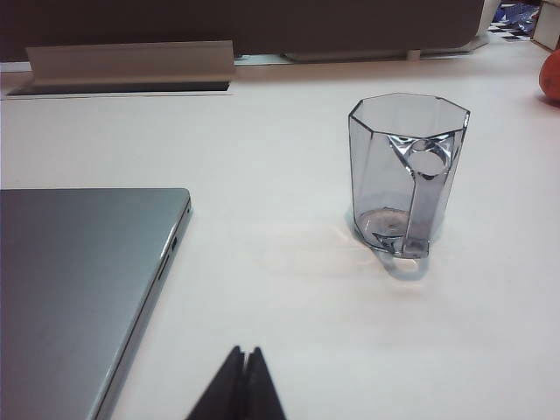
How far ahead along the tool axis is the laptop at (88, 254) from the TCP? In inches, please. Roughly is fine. 7
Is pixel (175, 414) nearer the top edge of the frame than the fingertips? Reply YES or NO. NO
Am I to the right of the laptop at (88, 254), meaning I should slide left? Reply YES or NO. YES
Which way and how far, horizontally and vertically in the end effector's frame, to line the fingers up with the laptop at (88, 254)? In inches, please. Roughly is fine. 5 left, then 4 down
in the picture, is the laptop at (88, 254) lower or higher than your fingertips higher
